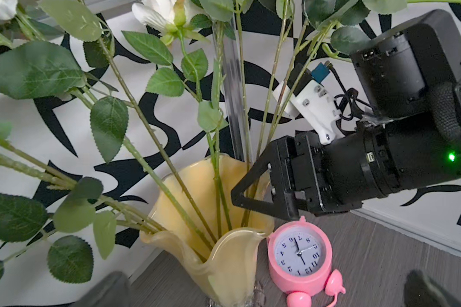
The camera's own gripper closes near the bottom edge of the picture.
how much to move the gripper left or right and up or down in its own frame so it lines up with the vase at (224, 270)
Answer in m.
0.038 metres to the left, then 0.178 metres down

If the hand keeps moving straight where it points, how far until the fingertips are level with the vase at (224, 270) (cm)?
~14.5 centimetres

